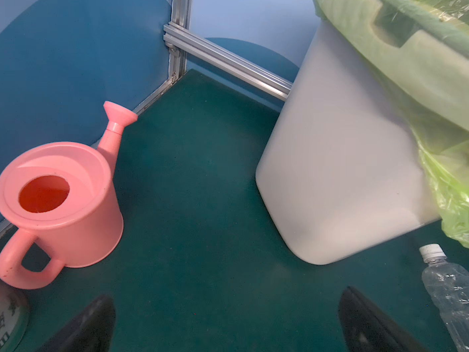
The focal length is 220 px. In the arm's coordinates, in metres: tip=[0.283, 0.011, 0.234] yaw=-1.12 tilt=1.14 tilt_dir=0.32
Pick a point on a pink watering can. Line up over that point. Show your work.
Pink watering can: pixel (53, 217)
Going straight down, the gripper lands at: (172, 334)
Offset right in the image ≈ -0.124 m
Offset up in the image ≈ 0.074 m
Image right, in the arm's axes = (cos(yaw), sin(yaw)) = (cos(-1.12), sin(-1.12)) = (0.436, -0.900)
Image up, in the arm's axes = (-sin(yaw), cos(yaw)) = (0.900, 0.436)
Move = offset right × image right + offset up × image up = -0.124 × (0.436, -0.900) + 0.074 × (0.900, 0.436) = (0.013, 0.144) m
Goal = tip + move = (0.283, 0.011) + (0.013, 0.144) = (0.296, 0.155) m
Length of the move = √(0.013² + 0.144²) = 0.145 m
Already lined up (within 0.02 m)? 0.145 ≥ 0.02, so no
